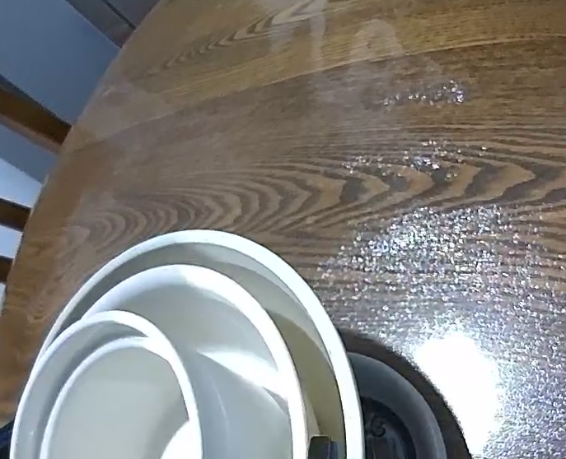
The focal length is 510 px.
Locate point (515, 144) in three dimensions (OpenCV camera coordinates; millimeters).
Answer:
(94, -38, 194)

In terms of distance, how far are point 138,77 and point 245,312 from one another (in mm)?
333

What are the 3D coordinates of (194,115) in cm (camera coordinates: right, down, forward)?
(-5.7, -7.5, 32.3)

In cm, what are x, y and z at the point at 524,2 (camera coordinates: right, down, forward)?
(12.2, -12.7, 23.1)

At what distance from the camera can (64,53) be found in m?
1.093

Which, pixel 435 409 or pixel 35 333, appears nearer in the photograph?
pixel 435 409

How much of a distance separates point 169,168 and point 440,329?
0.656 feet

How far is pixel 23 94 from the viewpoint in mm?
1250

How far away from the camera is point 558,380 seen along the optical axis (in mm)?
143

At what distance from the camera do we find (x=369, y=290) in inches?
7.75

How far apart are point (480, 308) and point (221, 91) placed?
0.220 m

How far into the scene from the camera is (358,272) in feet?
0.668

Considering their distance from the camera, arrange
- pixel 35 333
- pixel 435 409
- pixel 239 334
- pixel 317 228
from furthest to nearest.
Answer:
1. pixel 35 333
2. pixel 317 228
3. pixel 435 409
4. pixel 239 334

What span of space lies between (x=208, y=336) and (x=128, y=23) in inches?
44.37

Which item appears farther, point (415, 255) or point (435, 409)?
point (415, 255)

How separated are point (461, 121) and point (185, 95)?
199mm

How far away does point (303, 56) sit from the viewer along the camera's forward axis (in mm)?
295

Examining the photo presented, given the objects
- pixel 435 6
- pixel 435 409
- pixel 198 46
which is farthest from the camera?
pixel 198 46

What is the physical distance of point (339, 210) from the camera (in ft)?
0.736

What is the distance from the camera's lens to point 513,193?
0.184 metres

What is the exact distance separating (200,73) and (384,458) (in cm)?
30.6

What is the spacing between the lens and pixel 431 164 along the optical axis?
211 millimetres

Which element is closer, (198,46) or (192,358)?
(192,358)
